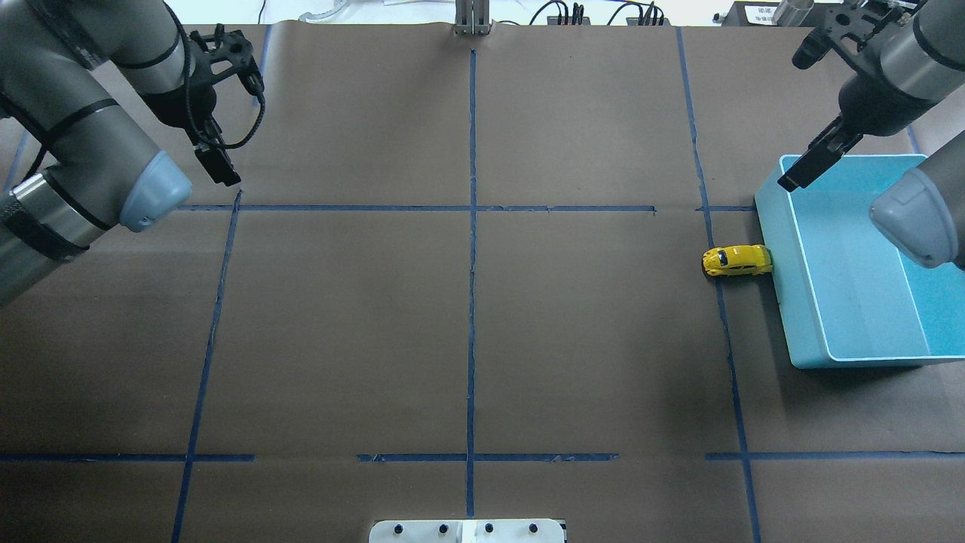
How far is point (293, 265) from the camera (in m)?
0.857
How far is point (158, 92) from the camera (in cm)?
57.7
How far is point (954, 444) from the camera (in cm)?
76.9
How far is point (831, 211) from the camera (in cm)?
89.5
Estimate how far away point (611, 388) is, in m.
0.792
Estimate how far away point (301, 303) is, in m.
0.832
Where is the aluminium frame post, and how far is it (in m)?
(472, 17), 0.993 m
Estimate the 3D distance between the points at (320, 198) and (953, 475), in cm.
105.3
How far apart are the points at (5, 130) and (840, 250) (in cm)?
145.3
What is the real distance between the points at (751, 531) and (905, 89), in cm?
58.0
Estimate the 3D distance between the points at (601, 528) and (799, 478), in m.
0.296
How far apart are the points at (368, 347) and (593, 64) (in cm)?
67.3
